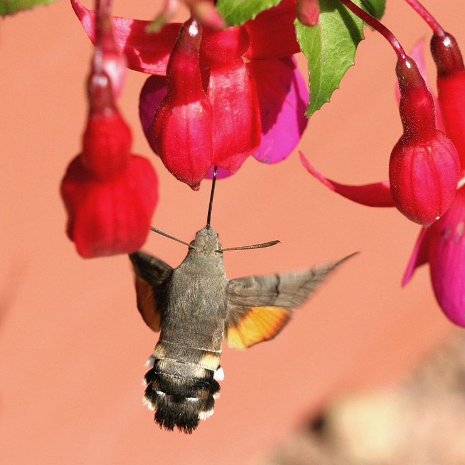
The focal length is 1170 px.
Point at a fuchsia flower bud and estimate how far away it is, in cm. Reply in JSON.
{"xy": [108, 182], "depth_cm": 15.2}
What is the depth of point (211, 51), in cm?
18.3
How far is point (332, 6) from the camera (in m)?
0.18
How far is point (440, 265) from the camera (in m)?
0.21
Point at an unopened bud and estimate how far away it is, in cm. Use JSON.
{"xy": [421, 153], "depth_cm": 18.0}
